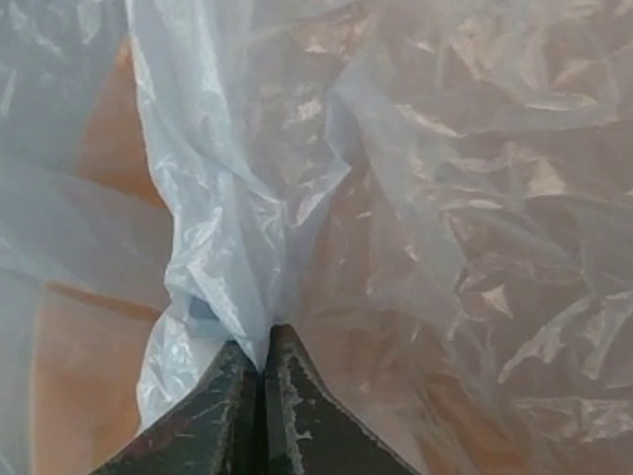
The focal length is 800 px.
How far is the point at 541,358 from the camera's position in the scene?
16.4cm

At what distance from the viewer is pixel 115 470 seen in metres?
0.08

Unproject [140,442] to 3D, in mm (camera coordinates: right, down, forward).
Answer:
(-20, 23, 88)

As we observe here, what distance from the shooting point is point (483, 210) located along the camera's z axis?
167mm

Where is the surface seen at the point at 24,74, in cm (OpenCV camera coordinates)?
(-9.4, -5.3, 25.2)

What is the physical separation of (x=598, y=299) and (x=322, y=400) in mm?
82

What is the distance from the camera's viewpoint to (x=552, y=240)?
16.5 cm

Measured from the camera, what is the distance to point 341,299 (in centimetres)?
16.2

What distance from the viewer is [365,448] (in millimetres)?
88

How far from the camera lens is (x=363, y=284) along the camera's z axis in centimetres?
16.5

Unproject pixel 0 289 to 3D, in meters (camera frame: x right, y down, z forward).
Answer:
(-0.094, 0.015, 0.232)

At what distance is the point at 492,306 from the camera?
166 millimetres

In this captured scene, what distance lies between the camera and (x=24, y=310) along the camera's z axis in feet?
0.77
